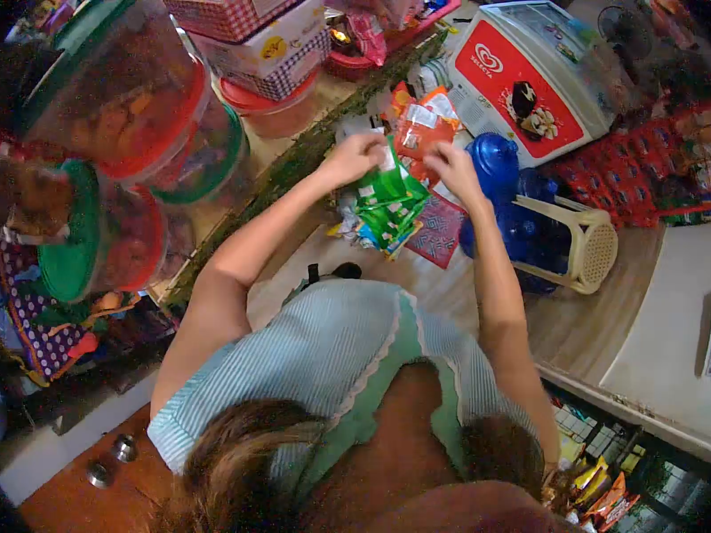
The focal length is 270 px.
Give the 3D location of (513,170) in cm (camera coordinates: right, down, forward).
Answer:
(72.2, -43.9, 103.8)

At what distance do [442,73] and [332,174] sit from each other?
0.465 meters

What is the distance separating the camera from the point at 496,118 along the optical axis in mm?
1053

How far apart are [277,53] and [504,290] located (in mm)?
434

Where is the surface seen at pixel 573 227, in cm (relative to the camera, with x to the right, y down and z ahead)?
(76.1, -13.5, 71.7)

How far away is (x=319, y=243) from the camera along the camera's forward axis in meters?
1.292

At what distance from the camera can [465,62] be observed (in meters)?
0.945

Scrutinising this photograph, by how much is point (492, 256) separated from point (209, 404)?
1.306ft

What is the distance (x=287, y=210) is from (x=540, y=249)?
0.969 m

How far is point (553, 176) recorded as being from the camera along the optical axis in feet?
3.133

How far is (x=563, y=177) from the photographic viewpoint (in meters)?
0.919

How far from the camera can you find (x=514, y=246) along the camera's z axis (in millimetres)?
999

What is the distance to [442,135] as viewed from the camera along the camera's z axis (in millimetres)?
559

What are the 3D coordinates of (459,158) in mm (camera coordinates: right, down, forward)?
(167, -173, 391)

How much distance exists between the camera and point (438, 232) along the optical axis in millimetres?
1386

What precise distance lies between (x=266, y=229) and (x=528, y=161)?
1.226 metres

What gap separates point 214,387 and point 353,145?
0.343 m

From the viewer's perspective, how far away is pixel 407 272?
4.401ft
